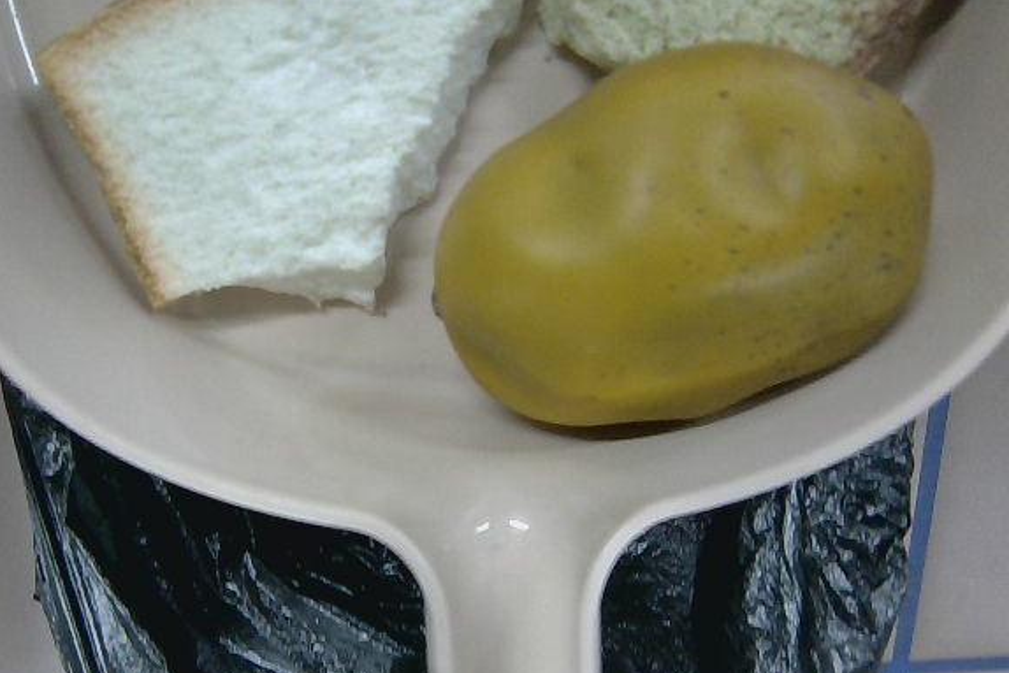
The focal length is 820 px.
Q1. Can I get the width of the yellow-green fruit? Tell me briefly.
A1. Something like 6.7 centimeters.

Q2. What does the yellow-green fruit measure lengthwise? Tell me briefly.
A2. Approximately 9.8 centimeters.

